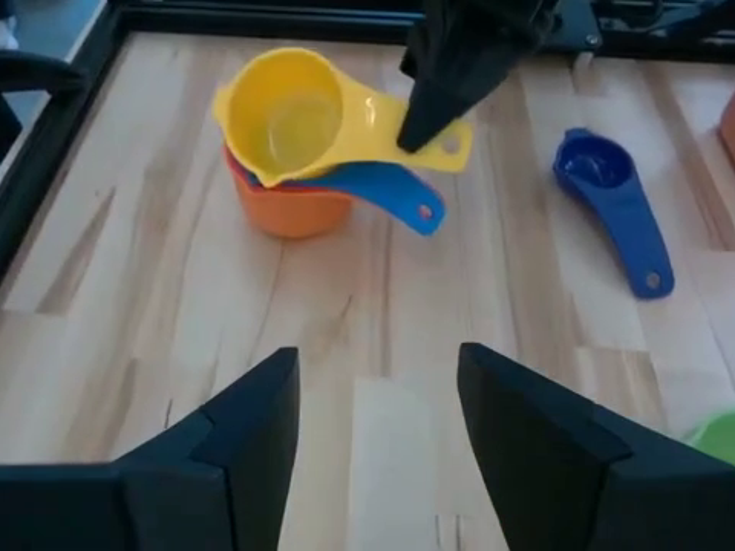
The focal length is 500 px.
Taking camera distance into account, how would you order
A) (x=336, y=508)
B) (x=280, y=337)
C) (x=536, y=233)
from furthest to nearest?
(x=536, y=233), (x=280, y=337), (x=336, y=508)

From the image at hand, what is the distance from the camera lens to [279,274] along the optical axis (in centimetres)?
31.9

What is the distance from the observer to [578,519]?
2.56 inches

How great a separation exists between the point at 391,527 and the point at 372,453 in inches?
1.43

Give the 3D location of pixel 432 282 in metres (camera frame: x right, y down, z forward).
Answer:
(0.042, 0.005, 0.327)

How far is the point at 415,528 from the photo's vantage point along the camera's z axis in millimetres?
246

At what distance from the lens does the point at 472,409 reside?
0.098m

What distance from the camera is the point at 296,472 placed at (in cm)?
25.5

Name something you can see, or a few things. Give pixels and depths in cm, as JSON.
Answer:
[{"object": "black frame rail", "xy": [6, 230], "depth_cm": 30.7}, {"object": "blue cup", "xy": [372, 193], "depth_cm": 28.5}, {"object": "yellow measuring cup", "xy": [290, 130], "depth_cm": 30.2}, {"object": "orange cup", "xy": [290, 213], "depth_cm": 30.0}]

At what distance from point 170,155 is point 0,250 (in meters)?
0.133

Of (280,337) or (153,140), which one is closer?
(280,337)

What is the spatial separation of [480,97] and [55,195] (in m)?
0.292

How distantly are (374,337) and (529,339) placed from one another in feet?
0.311

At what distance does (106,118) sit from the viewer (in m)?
0.385

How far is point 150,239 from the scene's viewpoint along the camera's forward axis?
0.325 m

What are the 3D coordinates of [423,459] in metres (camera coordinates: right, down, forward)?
(0.029, 0.098, 0.264)

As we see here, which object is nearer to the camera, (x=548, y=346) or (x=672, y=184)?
(x=548, y=346)

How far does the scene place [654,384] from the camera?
30.1 centimetres
